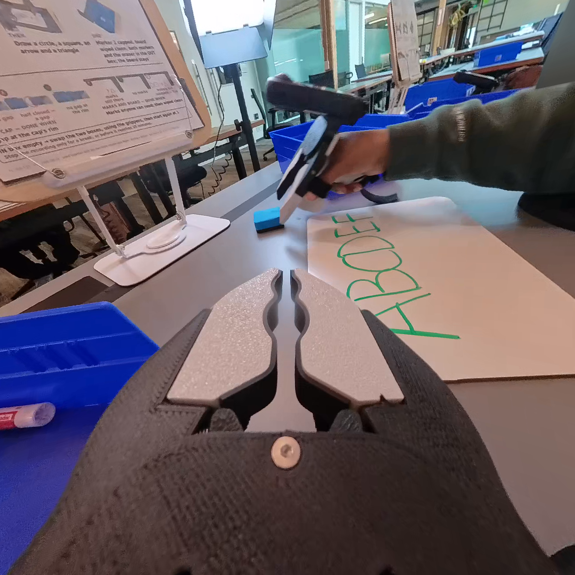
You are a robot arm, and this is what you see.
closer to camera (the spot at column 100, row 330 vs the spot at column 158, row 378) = The spot at column 158, row 378.
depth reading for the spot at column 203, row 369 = 2.8 in.
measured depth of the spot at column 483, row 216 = 13.2 in.
